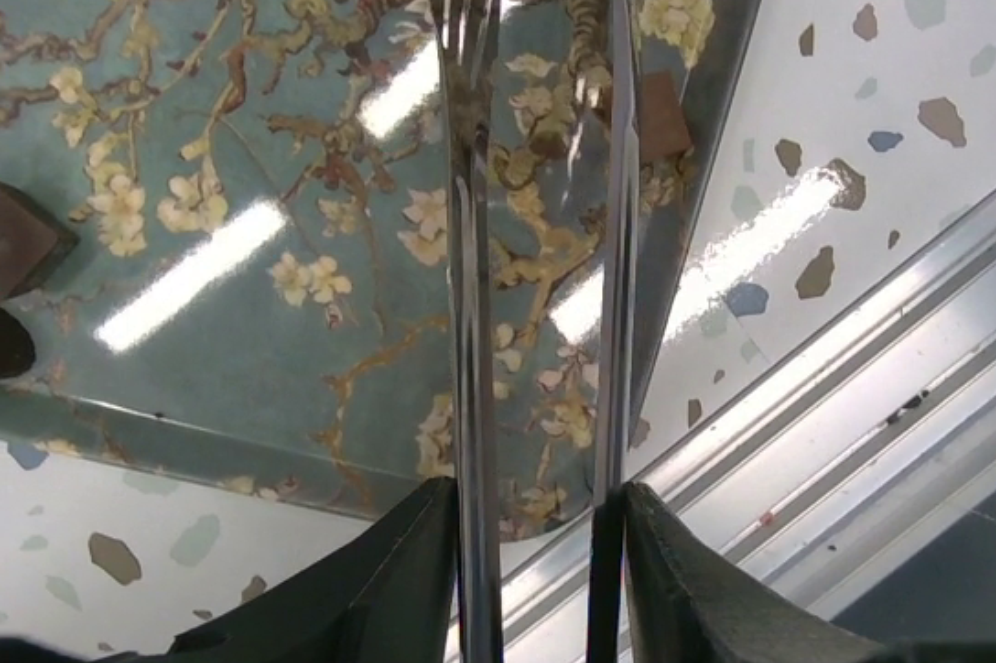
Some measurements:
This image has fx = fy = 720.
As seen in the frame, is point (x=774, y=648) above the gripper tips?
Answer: no
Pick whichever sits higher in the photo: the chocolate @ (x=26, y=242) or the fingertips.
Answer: the chocolate @ (x=26, y=242)
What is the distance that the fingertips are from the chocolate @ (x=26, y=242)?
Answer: 16.5 cm
